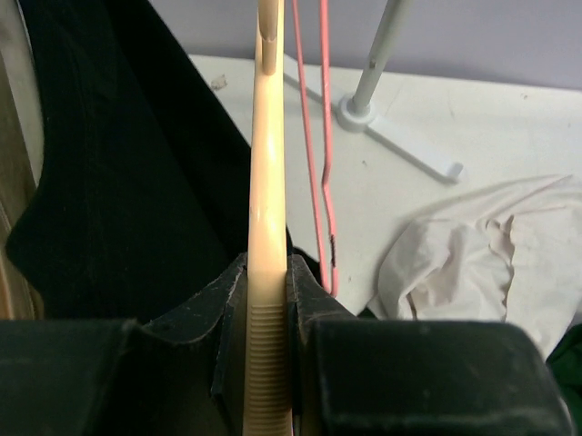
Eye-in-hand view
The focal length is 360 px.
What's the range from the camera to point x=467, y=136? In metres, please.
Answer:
About 0.564 meters
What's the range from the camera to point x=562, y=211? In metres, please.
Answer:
About 0.534 meters
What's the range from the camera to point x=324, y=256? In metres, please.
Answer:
About 0.479 meters
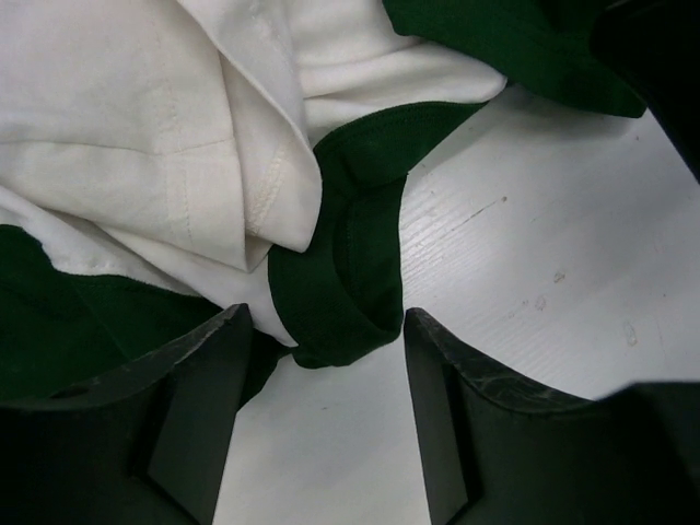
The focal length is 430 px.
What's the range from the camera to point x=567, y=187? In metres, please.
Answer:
About 0.195 meters
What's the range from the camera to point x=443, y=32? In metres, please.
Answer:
About 0.149 meters
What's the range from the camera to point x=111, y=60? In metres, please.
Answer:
About 0.137 meters
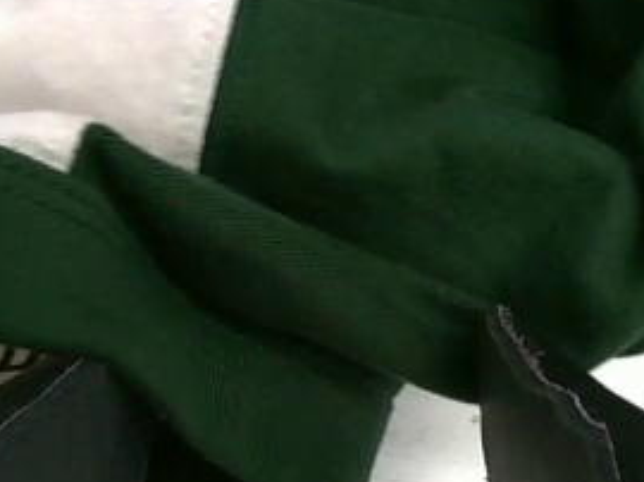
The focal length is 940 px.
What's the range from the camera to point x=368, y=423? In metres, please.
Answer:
About 0.159 meters
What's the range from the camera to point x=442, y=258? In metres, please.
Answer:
About 0.150 meters
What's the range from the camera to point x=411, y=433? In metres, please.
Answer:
About 0.191 meters
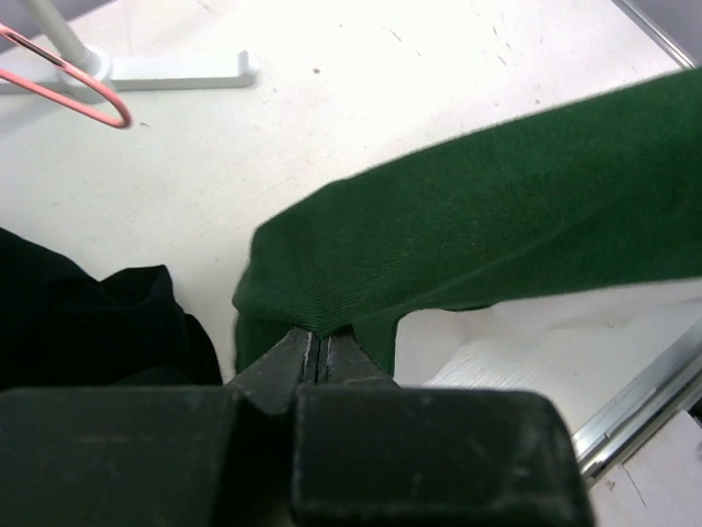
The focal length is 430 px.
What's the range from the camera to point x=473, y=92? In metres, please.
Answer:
About 0.515 meters
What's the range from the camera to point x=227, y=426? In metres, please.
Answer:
About 0.041 meters
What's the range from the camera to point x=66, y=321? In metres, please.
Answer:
About 0.307 meters
